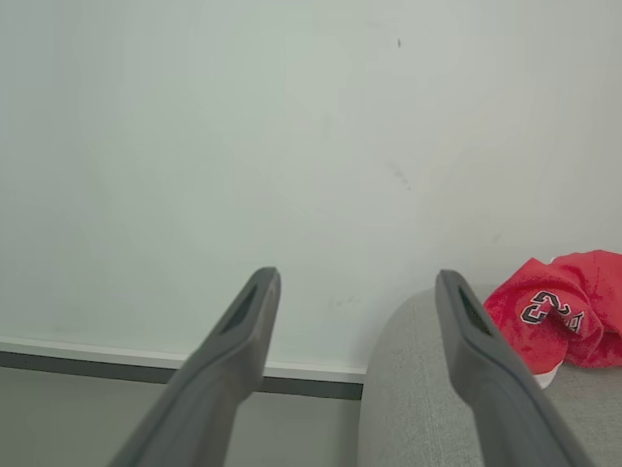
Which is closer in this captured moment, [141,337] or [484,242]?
[484,242]

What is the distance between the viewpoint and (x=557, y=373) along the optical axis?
30.0cm

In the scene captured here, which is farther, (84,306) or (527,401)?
(84,306)

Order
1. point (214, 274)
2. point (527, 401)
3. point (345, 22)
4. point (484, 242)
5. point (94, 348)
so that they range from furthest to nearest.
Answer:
point (94, 348) > point (214, 274) > point (484, 242) > point (345, 22) > point (527, 401)

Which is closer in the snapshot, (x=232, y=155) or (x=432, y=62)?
(x=432, y=62)

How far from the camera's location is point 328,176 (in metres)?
0.565

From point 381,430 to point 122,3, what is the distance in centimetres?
56.6

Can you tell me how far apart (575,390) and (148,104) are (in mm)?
582

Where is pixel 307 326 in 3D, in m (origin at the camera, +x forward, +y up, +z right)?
(0.672, -0.157, -0.006)

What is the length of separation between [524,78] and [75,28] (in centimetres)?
56.4

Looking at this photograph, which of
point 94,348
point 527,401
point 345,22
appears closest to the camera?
point 527,401

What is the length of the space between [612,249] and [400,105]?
1.271 feet

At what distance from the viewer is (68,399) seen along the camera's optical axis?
71.8cm

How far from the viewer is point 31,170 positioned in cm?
62.0

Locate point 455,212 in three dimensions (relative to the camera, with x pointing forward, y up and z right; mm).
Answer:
(559, 31, 208)

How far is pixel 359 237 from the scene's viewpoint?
1.947ft

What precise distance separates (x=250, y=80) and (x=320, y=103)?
92 millimetres

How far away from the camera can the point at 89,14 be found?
0.528 m

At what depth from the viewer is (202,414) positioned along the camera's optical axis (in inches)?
2.80

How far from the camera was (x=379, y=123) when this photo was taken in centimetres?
52.7

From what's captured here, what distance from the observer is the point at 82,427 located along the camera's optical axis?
2.175ft

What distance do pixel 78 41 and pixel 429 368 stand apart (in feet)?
1.877

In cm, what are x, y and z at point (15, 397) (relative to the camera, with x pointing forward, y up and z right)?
(71.8, -28.2, -50.7)
